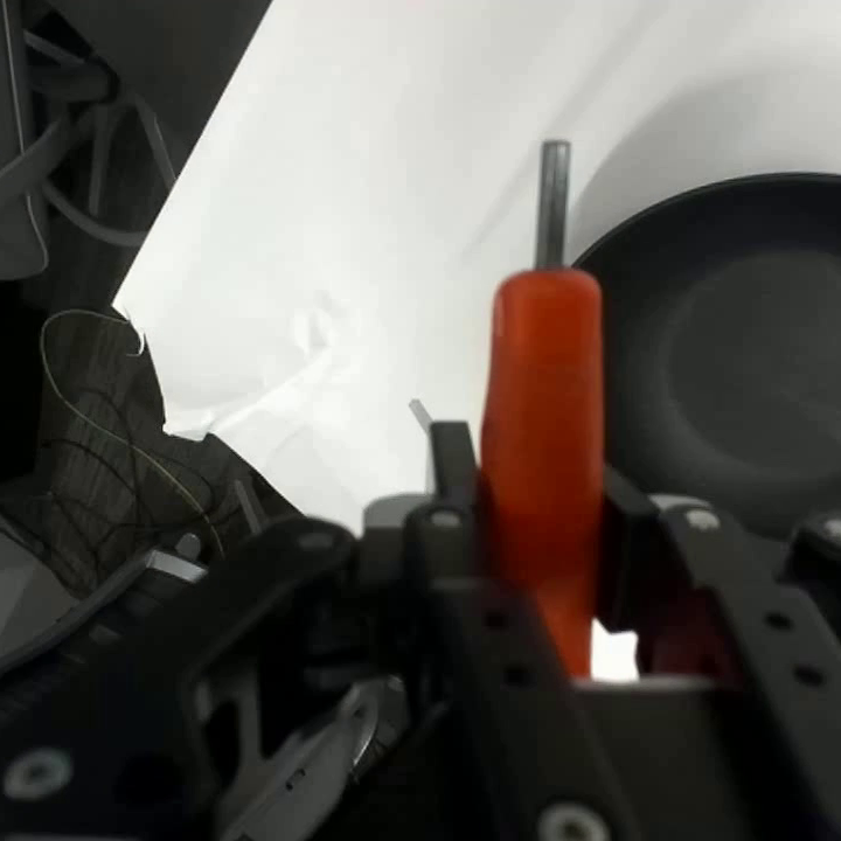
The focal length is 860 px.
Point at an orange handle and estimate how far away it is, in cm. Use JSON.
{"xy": [542, 410], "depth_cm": 14.1}
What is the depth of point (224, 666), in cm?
9.8
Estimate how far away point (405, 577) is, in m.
0.122
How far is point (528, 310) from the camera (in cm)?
14.4
